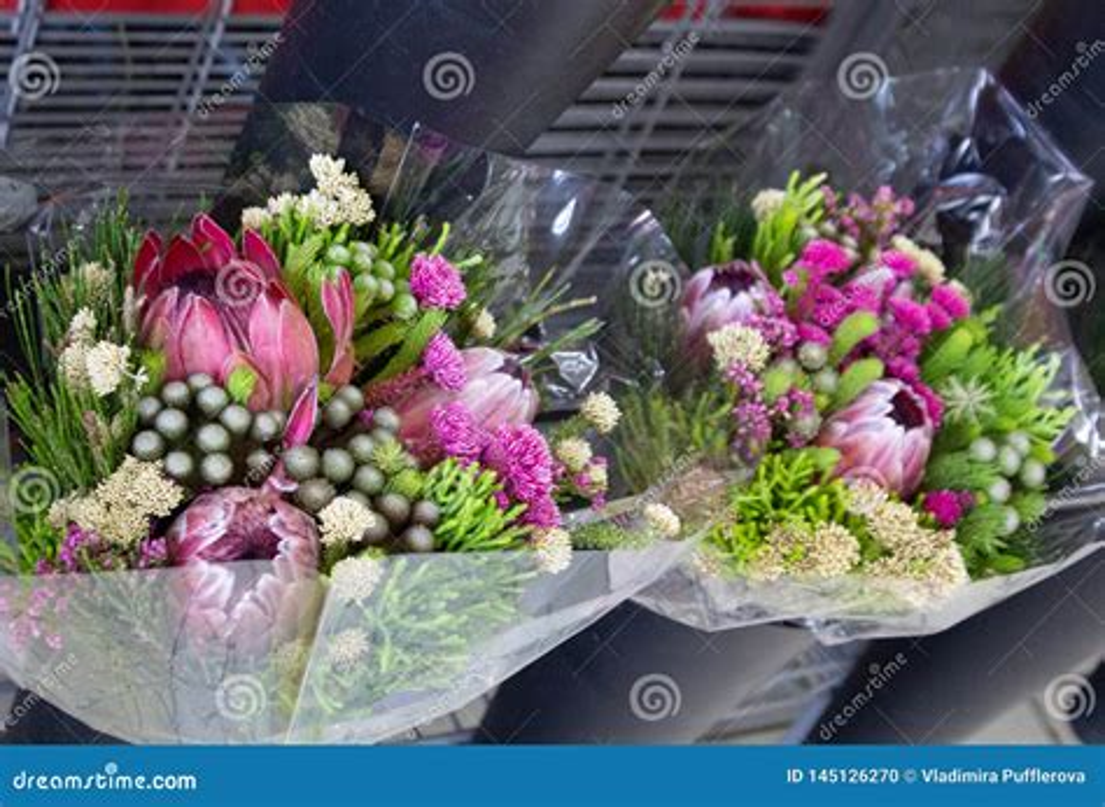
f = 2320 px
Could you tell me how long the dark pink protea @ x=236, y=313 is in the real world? 0.14 meters
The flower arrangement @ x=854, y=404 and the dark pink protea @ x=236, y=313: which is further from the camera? the flower arrangement
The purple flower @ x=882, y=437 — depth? 1.53 meters
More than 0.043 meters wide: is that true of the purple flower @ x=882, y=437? yes
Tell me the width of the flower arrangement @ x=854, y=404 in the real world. 0.30 meters
